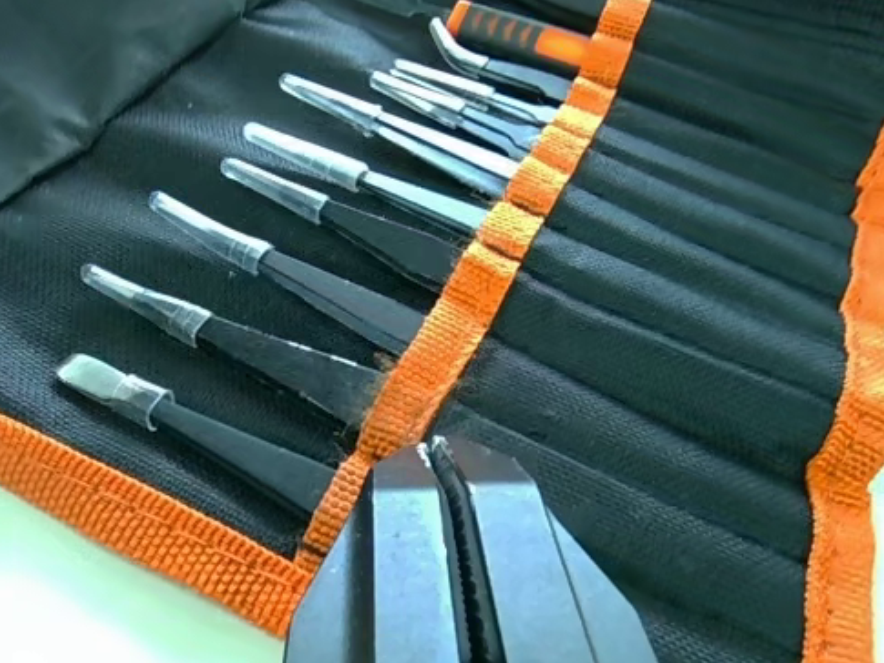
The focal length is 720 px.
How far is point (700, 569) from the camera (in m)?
0.102
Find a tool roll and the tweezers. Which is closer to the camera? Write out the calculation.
Tool roll: pixel (657, 323), depth ≈ 12.6 cm
Tweezers: pixel (292, 478), depth ≈ 10.5 cm
Depths: 10.5 < 12.6
Closer to the camera: tweezers
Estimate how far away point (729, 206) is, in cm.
14.6
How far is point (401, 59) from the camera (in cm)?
16.7
